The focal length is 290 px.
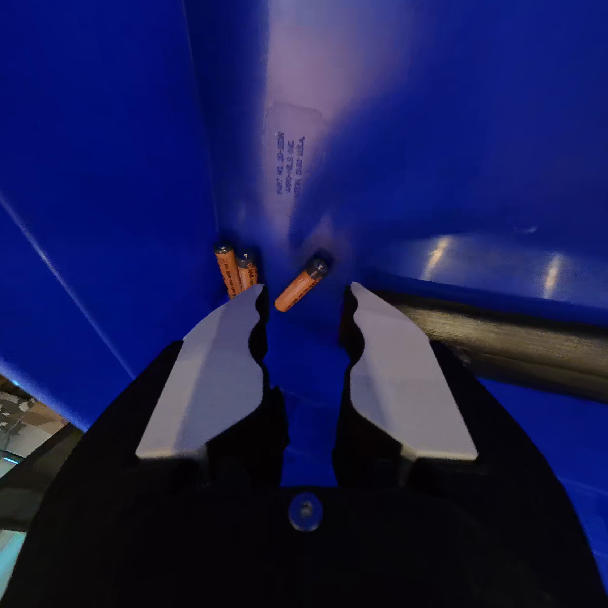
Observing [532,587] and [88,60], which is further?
[88,60]

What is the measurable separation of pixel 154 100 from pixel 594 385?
0.209 m

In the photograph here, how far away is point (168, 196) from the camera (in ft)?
0.382

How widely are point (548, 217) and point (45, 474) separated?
37.84 inches

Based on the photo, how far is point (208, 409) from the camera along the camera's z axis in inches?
2.77

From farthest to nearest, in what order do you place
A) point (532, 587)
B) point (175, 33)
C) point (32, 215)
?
point (175, 33) → point (32, 215) → point (532, 587)

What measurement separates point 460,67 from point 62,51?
104 millimetres

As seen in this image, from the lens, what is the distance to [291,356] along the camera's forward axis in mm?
168

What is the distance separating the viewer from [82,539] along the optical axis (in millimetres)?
48

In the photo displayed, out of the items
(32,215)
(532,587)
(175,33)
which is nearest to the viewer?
(532,587)

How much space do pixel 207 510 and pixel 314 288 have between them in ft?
0.418

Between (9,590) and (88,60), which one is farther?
(88,60)

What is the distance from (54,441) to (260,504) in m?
0.814

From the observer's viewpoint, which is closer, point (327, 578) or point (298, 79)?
point (327, 578)

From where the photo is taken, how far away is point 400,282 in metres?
0.145

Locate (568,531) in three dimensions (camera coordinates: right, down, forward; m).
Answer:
(0.045, 0.039, 0.048)

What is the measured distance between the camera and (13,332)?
0.079 meters

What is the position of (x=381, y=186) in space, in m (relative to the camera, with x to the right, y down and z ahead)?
(0.031, -0.046, 0.117)

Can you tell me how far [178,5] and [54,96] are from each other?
53mm

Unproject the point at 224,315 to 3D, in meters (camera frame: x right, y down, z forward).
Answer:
(-0.028, 0.004, 0.104)

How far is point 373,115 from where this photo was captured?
10.1cm

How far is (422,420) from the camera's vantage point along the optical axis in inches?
2.64

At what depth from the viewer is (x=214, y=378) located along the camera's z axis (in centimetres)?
7.9
